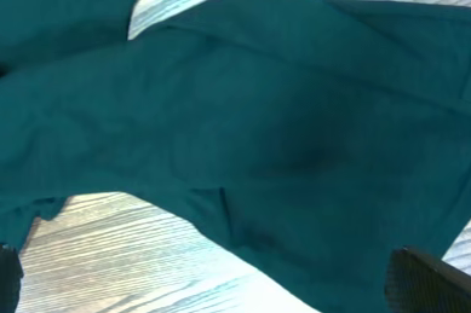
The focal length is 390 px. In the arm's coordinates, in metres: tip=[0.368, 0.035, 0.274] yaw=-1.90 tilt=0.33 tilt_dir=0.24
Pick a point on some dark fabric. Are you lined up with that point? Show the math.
Dark fabric: pixel (287, 115)
Where the gripper would land: (259, 115)
Gap right in the image ≈ 0.025 m
Gap up in the image ≈ 0.000 m
Image right, in the arm's axes = (cos(yaw), sin(yaw)) = (cos(-1.90), sin(-1.90)) = (-0.323, -0.946)
Image up, in the arm's axes = (-sin(yaw), cos(yaw)) = (0.946, -0.323)
Move = gap right × image right + gap up × image up = 0.025 × (-0.323, -0.946) + 0.000 × (0.946, -0.323) = (-0.008, -0.024) m
Target = tip + move = (0.368, 0.035) + (-0.008, -0.024) = (0.360, 0.011) m
Distance to move = √((-0.008)² + (-0.024)²) = 0.025 m
Lined up (within 0.02 m)? 0.025 ≥ 0.02, so no
